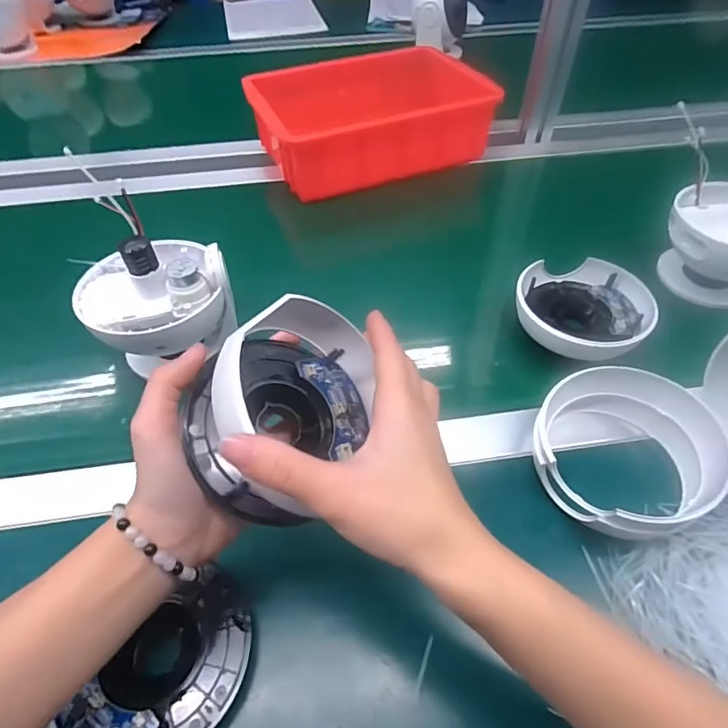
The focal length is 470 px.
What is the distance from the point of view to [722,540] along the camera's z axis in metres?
0.32

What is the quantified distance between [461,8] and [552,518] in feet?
2.99

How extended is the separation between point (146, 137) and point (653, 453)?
4.628 feet

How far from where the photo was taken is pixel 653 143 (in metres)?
0.65

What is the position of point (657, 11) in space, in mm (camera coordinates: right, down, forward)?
(985, -1184, 1592)

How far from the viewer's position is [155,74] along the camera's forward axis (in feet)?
3.77

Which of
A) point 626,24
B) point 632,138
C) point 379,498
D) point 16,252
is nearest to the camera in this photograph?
point 379,498

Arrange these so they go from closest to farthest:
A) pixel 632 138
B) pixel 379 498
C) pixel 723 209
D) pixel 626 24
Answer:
pixel 379 498, pixel 723 209, pixel 632 138, pixel 626 24

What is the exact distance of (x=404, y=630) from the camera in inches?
11.36

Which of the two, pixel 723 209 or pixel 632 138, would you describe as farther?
pixel 632 138

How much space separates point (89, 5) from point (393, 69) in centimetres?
82.8

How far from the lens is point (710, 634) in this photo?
281 mm

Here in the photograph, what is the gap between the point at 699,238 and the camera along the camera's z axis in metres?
0.43

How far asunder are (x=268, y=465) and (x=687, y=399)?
0.31 m

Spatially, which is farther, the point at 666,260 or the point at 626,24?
the point at 626,24

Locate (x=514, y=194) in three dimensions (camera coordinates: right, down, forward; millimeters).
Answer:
(243, -273, 764)

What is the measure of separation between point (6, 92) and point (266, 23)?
0.58m

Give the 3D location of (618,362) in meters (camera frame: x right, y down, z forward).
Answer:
(0.452, -0.002, 0.841)

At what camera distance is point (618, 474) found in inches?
15.10

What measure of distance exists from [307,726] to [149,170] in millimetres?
707

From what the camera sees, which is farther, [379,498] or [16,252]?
[16,252]

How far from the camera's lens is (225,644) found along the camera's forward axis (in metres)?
0.28

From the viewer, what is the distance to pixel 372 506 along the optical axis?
0.18 m
